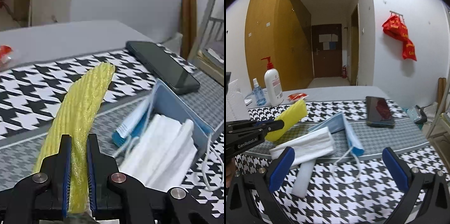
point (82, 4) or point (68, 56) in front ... Point (68, 56).
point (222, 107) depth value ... 30.8 centimeters.
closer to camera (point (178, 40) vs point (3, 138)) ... Point (3, 138).
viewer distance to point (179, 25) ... 207.1 centimeters.
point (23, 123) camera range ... 19.3 centimeters.
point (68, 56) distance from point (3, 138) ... 19.0 centimeters.
